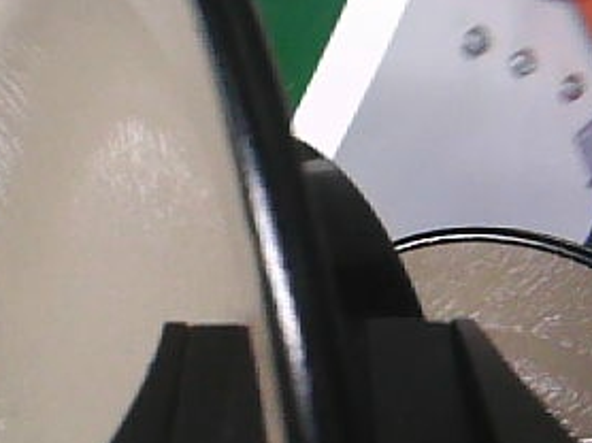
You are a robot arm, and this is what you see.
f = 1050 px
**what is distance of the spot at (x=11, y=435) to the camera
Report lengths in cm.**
23 centimeters

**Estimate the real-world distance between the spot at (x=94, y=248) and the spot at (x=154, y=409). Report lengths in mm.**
109 millimeters

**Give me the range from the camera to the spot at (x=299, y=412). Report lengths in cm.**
9 centimeters

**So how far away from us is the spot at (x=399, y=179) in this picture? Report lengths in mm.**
589 millimeters

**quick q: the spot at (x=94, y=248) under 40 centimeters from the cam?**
Yes

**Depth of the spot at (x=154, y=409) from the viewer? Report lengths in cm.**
10 centimeters

